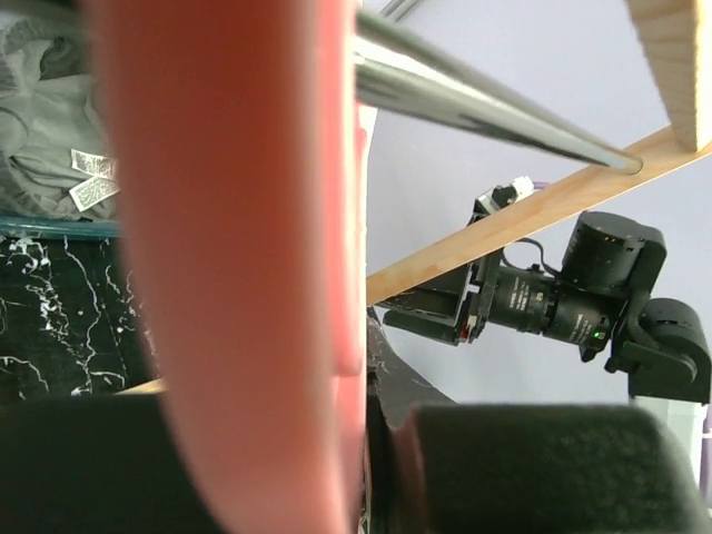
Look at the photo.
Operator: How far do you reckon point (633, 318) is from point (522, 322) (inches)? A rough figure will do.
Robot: My estimate is 3 inches.
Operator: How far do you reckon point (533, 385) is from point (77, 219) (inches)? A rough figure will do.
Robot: My estimate is 31 inches.
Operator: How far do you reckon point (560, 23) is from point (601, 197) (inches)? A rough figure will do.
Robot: My estimate is 24 inches.
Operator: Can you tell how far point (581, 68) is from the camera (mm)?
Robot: It's about 702 millimetres away.
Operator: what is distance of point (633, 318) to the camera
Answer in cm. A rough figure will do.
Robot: It's about 36 centimetres away.
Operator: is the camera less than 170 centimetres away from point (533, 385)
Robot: Yep.
